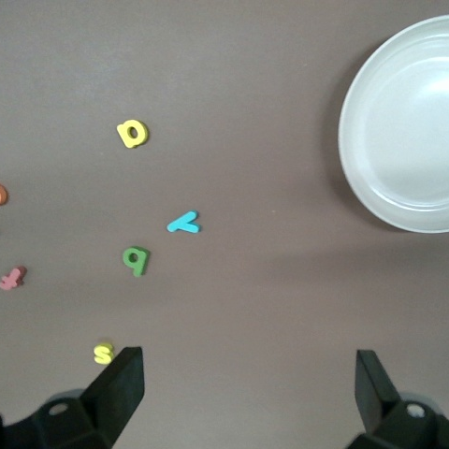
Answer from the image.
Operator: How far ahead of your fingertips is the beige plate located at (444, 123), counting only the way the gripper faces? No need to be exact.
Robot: 8 in
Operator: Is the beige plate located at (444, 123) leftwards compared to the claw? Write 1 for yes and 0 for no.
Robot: 0
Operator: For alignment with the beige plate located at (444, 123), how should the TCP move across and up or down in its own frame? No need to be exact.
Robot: 7 in to the right, 5 in up
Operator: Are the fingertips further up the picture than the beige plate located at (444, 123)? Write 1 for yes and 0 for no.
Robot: 0
